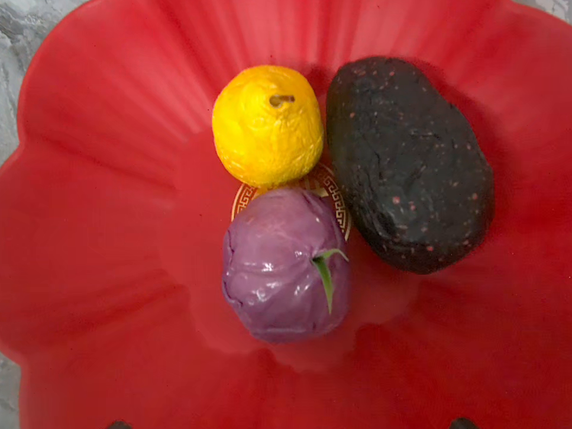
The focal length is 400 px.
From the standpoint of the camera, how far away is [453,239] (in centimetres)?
13.7

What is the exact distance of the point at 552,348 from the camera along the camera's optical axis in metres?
0.133

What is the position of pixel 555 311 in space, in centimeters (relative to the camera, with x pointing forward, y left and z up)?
(13.6, -9.3, -3.1)

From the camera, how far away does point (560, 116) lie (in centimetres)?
15.0

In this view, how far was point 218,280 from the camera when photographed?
195 millimetres

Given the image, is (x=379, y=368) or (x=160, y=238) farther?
(x=160, y=238)

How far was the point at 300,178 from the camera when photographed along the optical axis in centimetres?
18.2

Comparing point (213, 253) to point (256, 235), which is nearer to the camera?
point (256, 235)

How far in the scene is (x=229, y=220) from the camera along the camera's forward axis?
0.202 metres

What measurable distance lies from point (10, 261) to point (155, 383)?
0.258ft

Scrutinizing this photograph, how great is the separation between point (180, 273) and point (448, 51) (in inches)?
6.26

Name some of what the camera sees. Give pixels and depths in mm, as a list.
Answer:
- red scalloped fruit bowl (116, 82): 198 mm

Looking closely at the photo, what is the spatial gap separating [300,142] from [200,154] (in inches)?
2.85

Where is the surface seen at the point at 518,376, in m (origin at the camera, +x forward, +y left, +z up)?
(0.136, -0.080, -0.052)

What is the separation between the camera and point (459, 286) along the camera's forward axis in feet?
0.550

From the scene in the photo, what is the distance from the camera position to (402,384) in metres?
0.157

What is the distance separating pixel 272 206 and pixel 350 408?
0.274ft

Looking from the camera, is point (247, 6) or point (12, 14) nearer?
point (247, 6)
